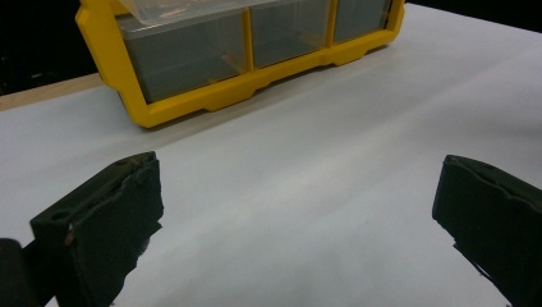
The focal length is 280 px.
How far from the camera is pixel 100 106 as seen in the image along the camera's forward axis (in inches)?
12.45

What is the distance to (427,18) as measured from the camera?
0.524m

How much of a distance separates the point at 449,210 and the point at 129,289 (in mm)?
174

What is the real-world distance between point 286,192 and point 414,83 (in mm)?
238

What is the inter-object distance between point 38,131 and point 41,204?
112 mm

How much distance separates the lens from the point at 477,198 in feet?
0.223

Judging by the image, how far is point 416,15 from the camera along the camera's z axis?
0.534 m

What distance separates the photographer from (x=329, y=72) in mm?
368

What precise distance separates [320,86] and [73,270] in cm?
32.1

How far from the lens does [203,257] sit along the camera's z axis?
180mm

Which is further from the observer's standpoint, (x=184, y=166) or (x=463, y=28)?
(x=463, y=28)

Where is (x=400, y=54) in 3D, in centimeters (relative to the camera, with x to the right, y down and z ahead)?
(19.1, -14.7, 40.7)

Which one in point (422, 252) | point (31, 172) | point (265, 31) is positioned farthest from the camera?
point (265, 31)

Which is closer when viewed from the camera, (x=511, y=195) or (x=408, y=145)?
(x=511, y=195)

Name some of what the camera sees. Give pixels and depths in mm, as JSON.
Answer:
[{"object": "cabinet", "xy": [193, 104], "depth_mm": 285}]

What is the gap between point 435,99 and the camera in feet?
1.039

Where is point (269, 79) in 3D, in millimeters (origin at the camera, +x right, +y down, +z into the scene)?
(-2, -87, 327)

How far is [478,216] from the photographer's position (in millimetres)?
68
